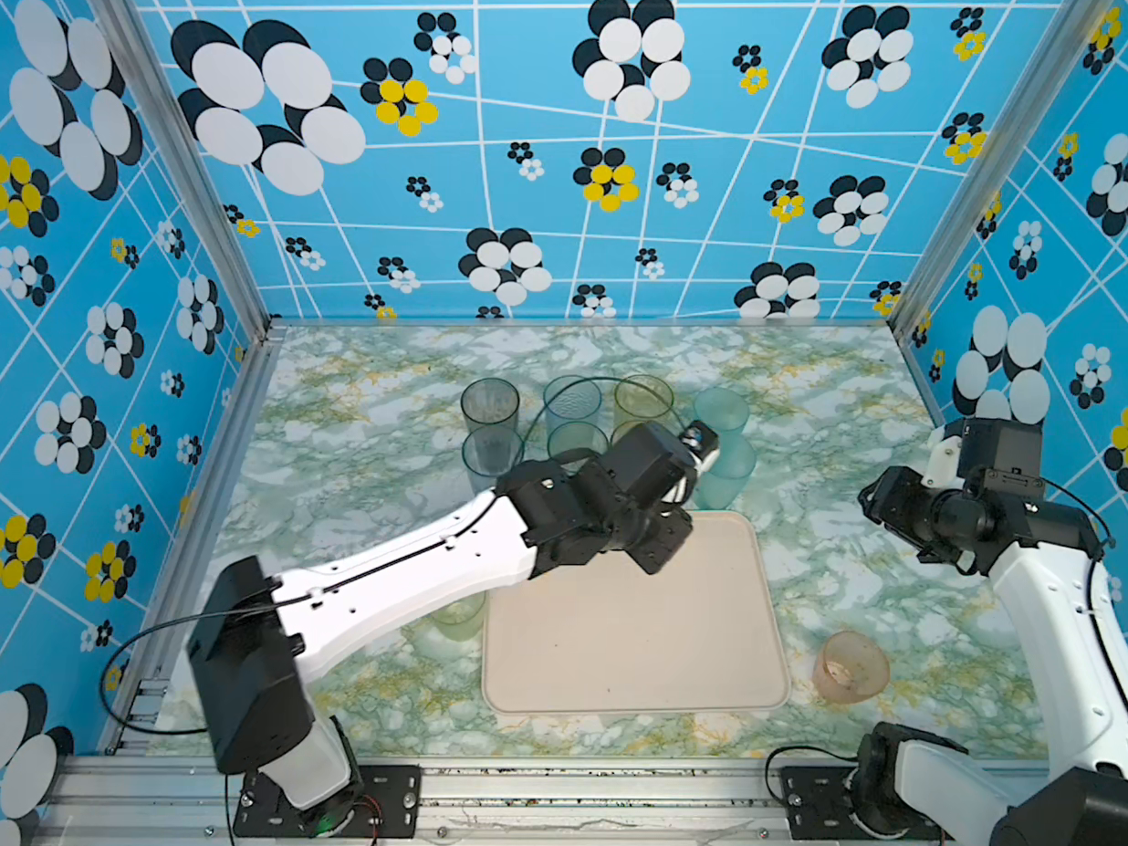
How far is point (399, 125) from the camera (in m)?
0.99
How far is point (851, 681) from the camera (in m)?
0.83
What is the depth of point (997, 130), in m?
0.96
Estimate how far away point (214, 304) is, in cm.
112.9
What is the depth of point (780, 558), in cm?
94.3
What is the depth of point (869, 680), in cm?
80.3
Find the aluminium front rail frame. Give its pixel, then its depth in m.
(171, 829), 0.744 m
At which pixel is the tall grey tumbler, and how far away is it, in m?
(502, 402), 0.968 m
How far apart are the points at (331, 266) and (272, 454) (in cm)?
34.1
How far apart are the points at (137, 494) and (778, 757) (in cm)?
88.8
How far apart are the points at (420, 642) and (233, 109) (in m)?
0.79
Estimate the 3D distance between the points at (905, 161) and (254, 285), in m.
1.09
